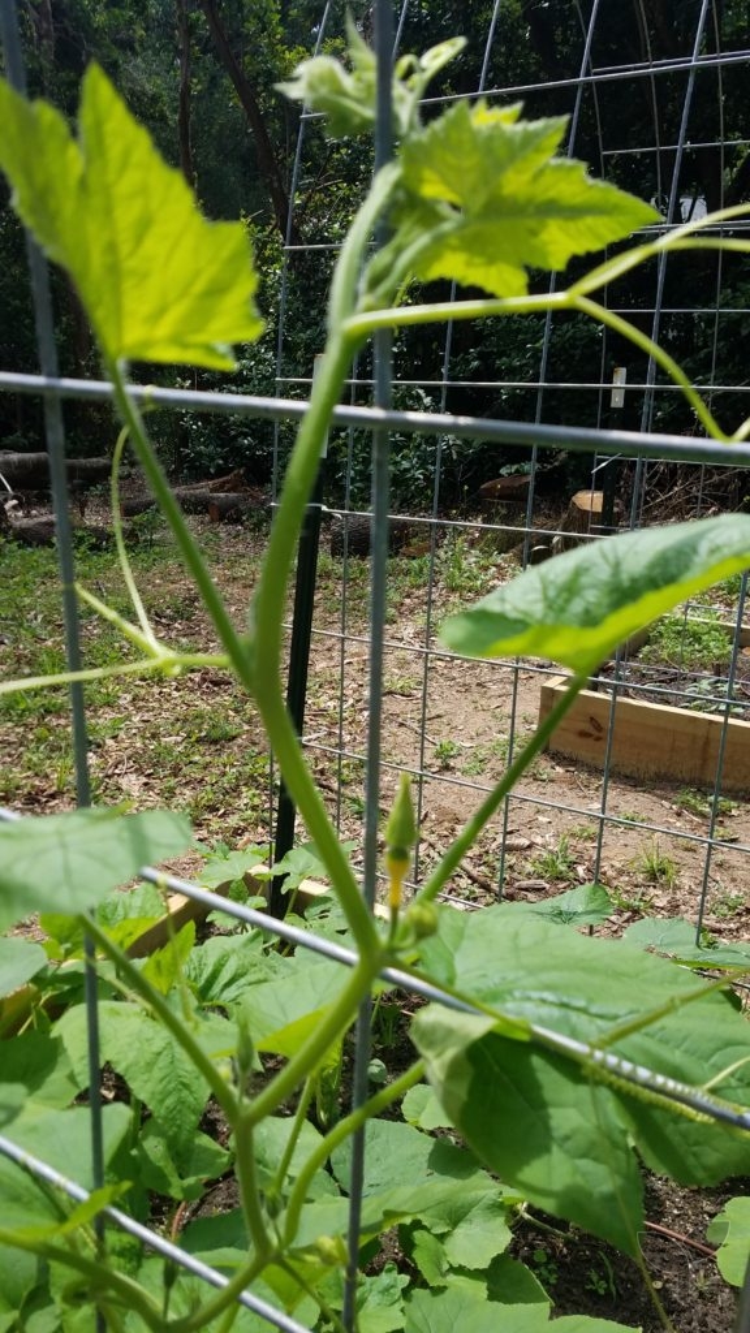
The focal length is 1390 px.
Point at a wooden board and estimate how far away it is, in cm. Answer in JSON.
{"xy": [199, 909], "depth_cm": 188.6}
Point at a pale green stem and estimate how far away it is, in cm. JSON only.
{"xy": [271, 639], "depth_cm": 59.6}
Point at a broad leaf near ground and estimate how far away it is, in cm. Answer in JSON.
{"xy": [537, 1124], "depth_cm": 65.8}
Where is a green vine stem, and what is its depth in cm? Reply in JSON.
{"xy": [175, 518], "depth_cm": 59.0}
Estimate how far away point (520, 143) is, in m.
0.55
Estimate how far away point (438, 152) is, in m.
0.56
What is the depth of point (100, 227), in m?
0.54
